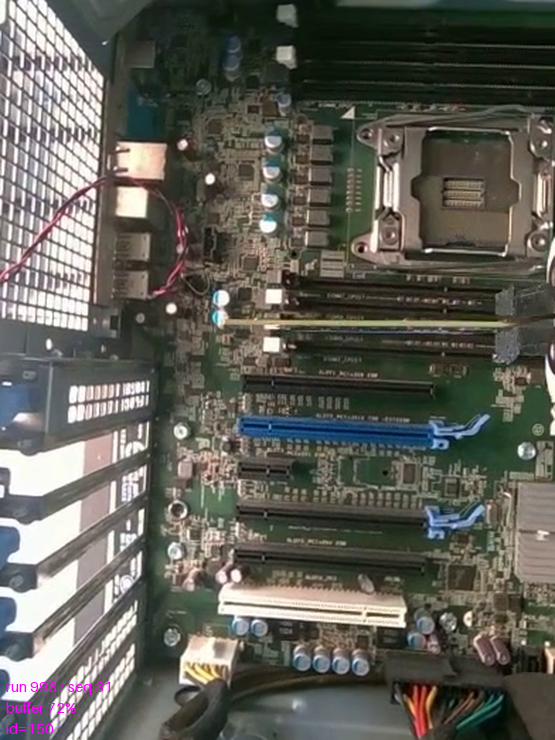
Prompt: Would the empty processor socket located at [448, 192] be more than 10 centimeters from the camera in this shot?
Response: Yes

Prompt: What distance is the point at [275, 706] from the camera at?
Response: 25.8 centimeters

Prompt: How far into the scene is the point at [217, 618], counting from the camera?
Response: 27.6 centimeters

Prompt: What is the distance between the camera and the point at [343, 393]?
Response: 26.5 centimeters

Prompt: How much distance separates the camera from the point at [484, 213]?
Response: 26.0 centimeters

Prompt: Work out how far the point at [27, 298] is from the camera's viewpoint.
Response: 19.2 centimeters

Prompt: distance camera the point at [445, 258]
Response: 26.3 centimeters

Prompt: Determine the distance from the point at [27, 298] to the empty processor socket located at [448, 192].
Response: 19.2 centimeters

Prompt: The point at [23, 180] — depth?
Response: 18.4 centimeters

